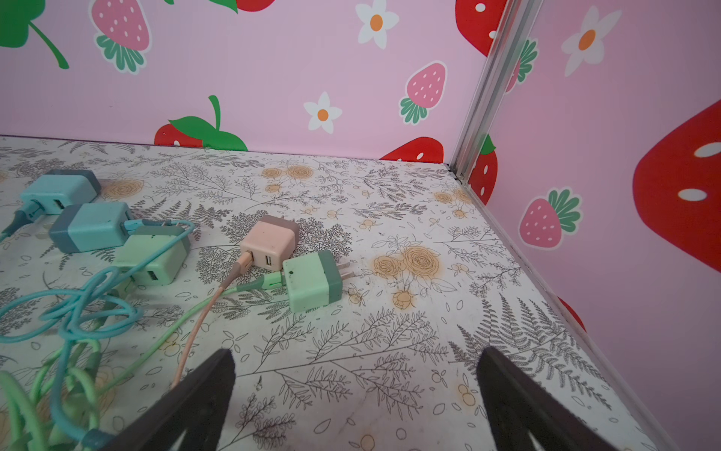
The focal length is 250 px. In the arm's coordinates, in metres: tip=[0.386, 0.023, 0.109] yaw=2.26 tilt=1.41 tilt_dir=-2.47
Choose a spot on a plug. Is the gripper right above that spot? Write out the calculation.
Plug: at (314, 277)
Going straight down, the gripper lands at: (334, 450)
Error right in the picture ≈ -0.025 m
Error up in the picture ≈ 0.098 m
Picture right, in the arm's axes = (cos(yaw), sin(yaw)) = (cos(2.26), sin(2.26)) = (-0.636, 0.772)
Picture up, in the arm's axes = (-sin(yaw), cos(yaw)) = (-0.772, -0.636)
Move = error right × picture right + error up × picture up = -0.025 × (-0.636, 0.772) + 0.098 × (-0.772, -0.636) = (-0.060, -0.082) m
Target = tip + move = (0.386, 0.023) + (-0.060, -0.082) = (0.326, -0.059) m
Distance to move = √((-0.060)² + (-0.082)²) = 0.102 m
Lined up (within 0.02 m)? 0.102 ≥ 0.02, so no
